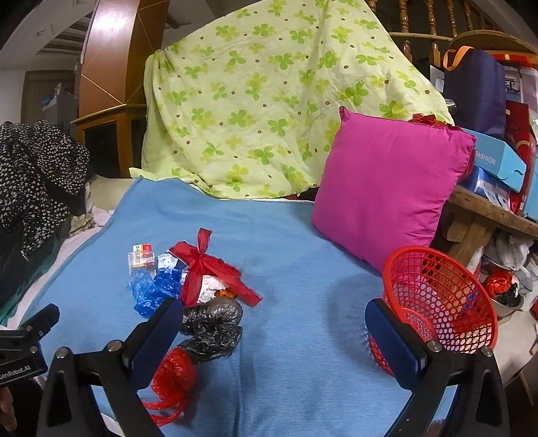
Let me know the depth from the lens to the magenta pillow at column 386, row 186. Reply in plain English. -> The camera is 40.8 centimetres from the magenta pillow at column 386, row 186.
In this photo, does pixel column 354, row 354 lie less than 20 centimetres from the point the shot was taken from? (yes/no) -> No
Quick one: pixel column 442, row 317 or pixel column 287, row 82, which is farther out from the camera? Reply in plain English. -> I'd go with pixel column 287, row 82.
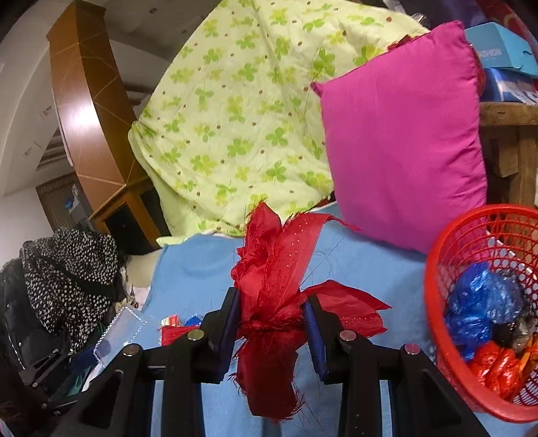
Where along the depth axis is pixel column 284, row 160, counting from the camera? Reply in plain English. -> The depth is 94.8 centimetres.
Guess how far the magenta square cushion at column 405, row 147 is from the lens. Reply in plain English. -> About 25.9 centimetres.
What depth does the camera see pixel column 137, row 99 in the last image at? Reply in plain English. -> 309.9 centimetres or so.
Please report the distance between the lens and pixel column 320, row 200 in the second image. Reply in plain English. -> Estimated at 87.7 centimetres.
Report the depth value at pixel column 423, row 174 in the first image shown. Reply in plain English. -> Roughly 34.5 centimetres from the viewpoint.
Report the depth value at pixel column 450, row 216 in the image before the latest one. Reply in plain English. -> I'd say 43.7 centimetres.
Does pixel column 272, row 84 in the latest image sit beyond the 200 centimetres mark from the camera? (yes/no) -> No
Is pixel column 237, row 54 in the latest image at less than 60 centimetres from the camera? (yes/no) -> No
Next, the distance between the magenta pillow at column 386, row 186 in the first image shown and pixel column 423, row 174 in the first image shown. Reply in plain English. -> roughly 8.6 centimetres
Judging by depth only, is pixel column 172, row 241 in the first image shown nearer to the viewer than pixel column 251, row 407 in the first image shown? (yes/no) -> No
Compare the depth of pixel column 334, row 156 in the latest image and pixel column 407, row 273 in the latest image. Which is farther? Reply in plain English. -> Pixel column 334, row 156 in the latest image is the farther one.
